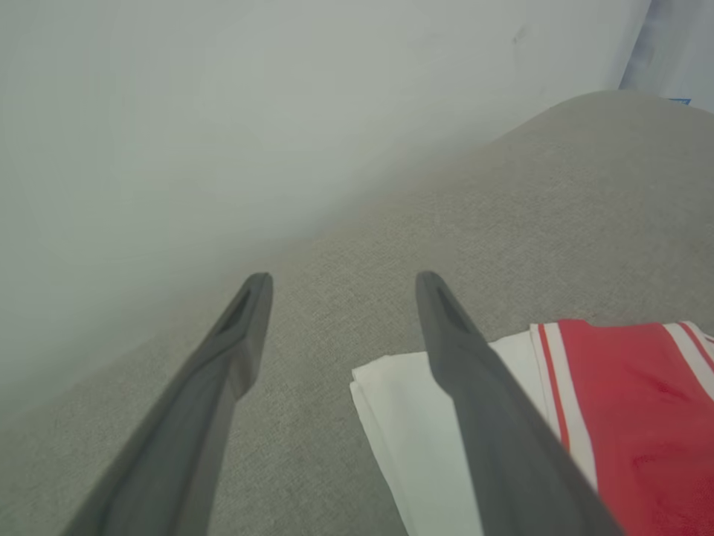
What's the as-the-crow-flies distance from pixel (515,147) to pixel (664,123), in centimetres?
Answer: 19.3 centimetres
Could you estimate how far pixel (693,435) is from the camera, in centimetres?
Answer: 17.9 centimetres
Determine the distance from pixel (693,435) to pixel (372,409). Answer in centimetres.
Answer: 16.9 centimetres
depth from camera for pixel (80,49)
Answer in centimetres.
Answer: 28.0 centimetres
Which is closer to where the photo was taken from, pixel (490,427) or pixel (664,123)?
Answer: pixel (490,427)
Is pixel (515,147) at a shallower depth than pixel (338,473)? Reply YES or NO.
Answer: NO
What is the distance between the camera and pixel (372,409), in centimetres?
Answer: 22.1 centimetres
